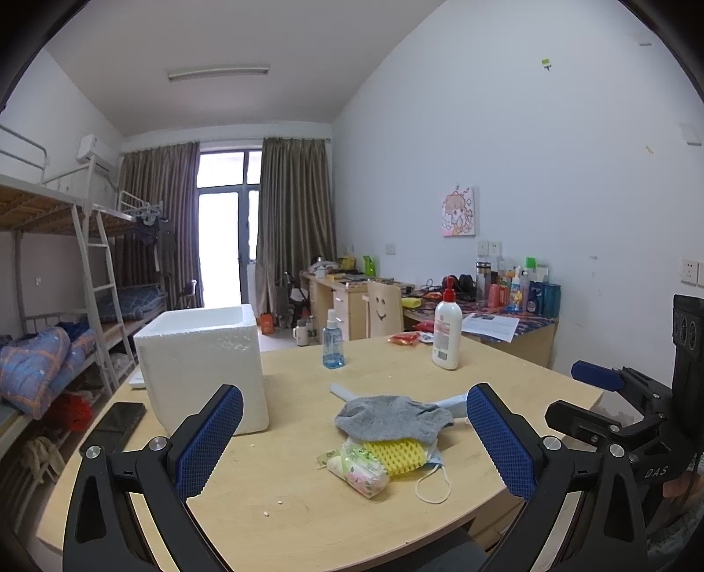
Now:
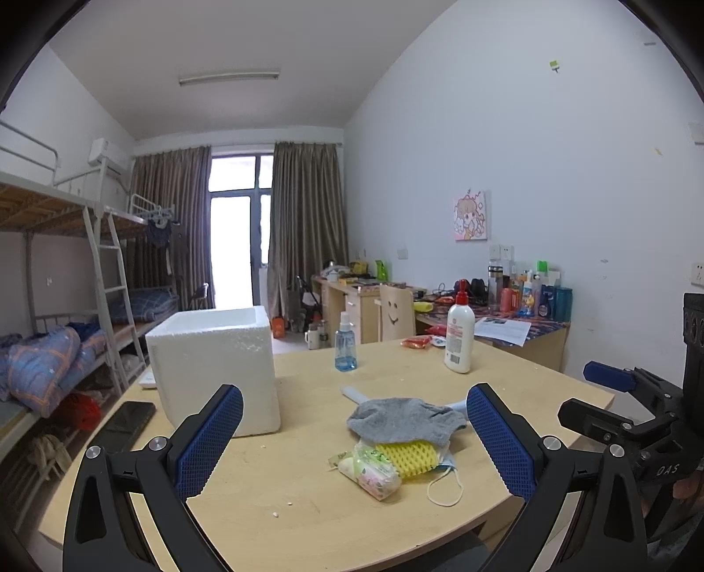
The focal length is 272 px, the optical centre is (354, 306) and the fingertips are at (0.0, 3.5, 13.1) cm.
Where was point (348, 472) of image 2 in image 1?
[337, 470]
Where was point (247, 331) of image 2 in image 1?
[234, 330]
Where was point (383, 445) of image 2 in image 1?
[371, 443]
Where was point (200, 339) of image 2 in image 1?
[188, 339]
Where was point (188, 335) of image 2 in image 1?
[175, 335]
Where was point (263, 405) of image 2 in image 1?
[252, 404]
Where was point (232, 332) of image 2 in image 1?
[219, 332]
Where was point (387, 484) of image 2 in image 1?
[375, 482]
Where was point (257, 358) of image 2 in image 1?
[244, 357]
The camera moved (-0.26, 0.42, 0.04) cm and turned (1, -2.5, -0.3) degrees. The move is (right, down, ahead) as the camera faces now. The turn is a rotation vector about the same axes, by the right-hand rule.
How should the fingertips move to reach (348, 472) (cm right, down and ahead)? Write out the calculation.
Same point in image 1: (337, 470)
Lens distortion: too large to triangulate
Depth: about 26.5 cm
Right of the camera: about -0.6 cm
Down from the camera: about 18.7 cm
Offset = (right, down, depth) - fingertips = (-0.6, 18.7, 26.5) - (0.0, 3.5, 13.1) = (-0.6, 15.2, 13.4) cm
If I closed now, would that point be between the fingertips? no
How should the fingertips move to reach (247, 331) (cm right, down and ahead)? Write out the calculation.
Same point in image 1: (234, 330)
Lens distortion: small
With the camera's turn undone = (234, 330) rotated by (-1, 2.5, 0.3) degrees = (248, 334)
Parallax in y = 334 - 331 = 3 px, too small to triangulate
Depth: about 32.2 cm
Right of the camera: about -13.4 cm
Down from the camera: about 3.1 cm
Offset = (right, down, depth) - fingertips = (-13.4, 3.1, 32.2) - (0.0, 3.5, 13.1) = (-13.4, -0.4, 19.1) cm
If I closed now, would that point be between the fingertips? no
